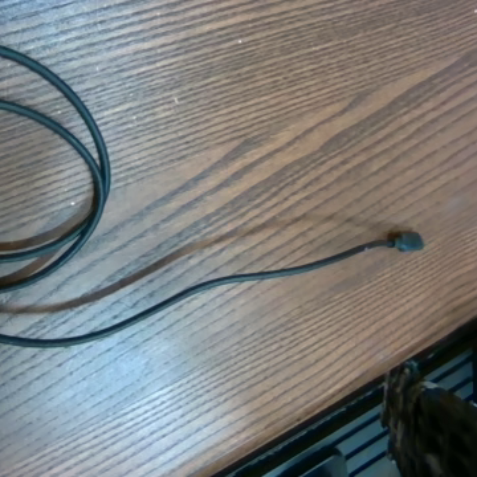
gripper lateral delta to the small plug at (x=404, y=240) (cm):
right: 14
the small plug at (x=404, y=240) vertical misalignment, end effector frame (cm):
down: 5
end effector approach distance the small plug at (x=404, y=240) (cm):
18
